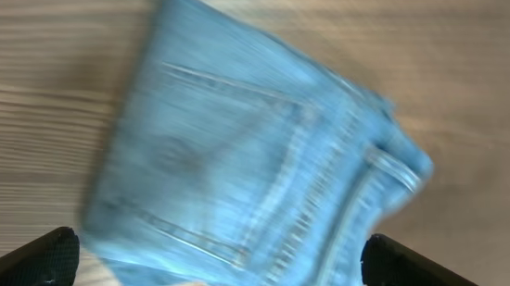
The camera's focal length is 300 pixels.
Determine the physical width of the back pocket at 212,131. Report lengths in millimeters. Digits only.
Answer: 143
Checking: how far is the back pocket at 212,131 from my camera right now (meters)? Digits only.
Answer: 0.226
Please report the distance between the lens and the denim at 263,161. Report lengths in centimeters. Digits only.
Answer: 24.0
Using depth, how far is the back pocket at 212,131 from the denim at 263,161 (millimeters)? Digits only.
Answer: 49
